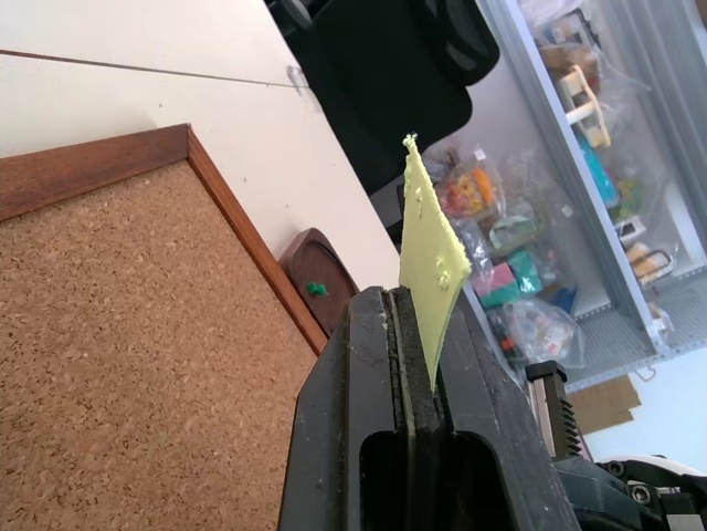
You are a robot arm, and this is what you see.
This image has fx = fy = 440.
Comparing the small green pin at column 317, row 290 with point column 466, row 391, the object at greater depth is the small green pin at column 317, row 290.
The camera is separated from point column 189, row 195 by 22 cm.
